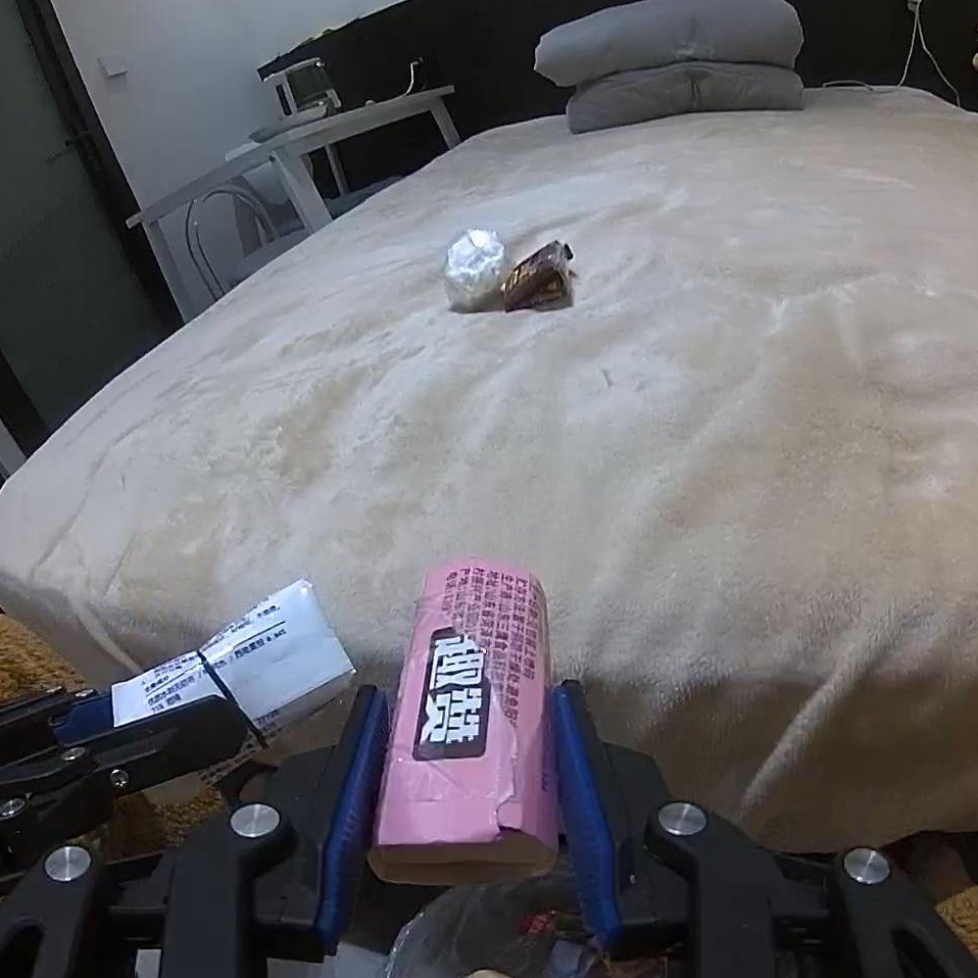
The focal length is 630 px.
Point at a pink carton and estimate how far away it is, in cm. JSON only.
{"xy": [468, 791], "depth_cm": 9.1}
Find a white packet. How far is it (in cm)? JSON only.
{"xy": [280, 663], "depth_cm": 16.5}
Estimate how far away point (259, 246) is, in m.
1.722
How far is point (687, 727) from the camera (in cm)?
23.7
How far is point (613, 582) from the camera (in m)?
0.247
